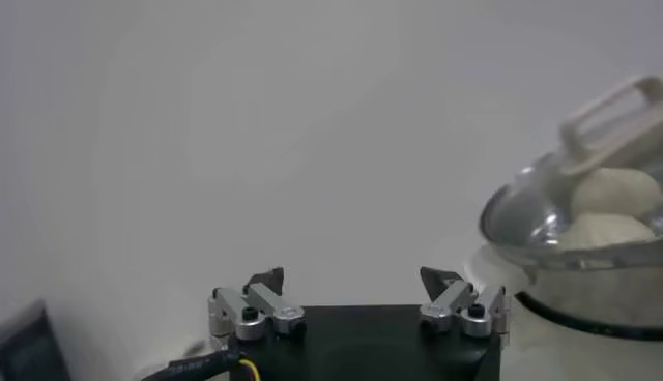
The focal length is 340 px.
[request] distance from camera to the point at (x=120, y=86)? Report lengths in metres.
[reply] 0.681 meters
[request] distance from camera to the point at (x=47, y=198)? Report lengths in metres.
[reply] 0.719 meters
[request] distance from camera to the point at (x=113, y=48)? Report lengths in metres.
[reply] 0.674 meters
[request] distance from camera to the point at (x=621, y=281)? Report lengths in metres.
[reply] 0.213 meters
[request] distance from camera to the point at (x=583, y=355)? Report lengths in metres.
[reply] 0.275 meters
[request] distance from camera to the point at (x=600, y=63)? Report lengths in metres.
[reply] 0.587 meters
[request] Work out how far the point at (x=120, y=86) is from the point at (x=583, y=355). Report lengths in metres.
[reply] 0.831 meters
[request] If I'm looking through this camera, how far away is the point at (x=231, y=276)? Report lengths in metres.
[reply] 0.694 meters
